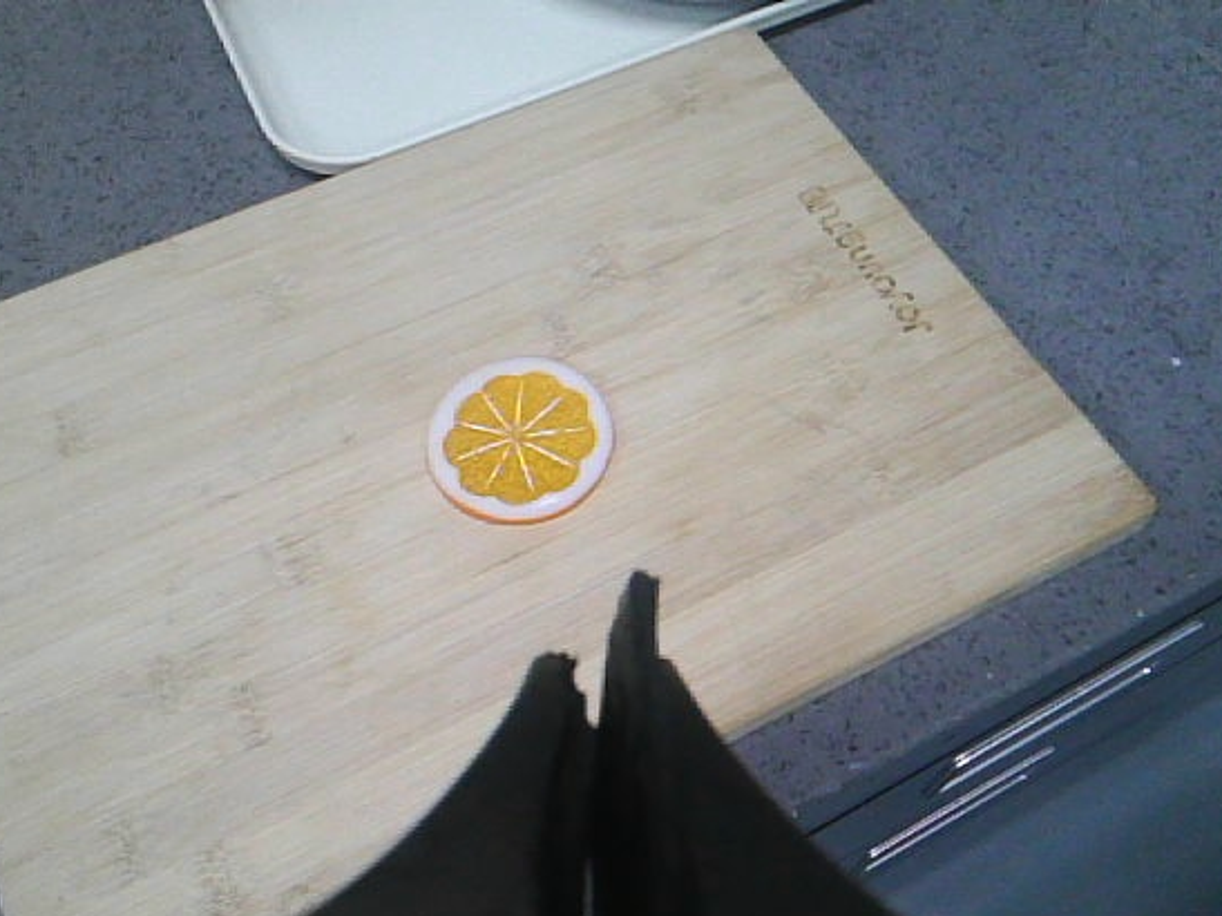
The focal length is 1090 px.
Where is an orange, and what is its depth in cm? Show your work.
Pixel: (519, 434)
Edge pixels: (430, 440), (611, 440)
Apparent size = 611 - 430 = 181 px
Physical size: about 5.5 cm
Distance = focal length * physical size / apparent size = 1090 * 5.5 / 181 = 33.1 cm
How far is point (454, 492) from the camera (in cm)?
32.4
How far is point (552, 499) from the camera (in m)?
0.323
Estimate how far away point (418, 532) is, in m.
0.322
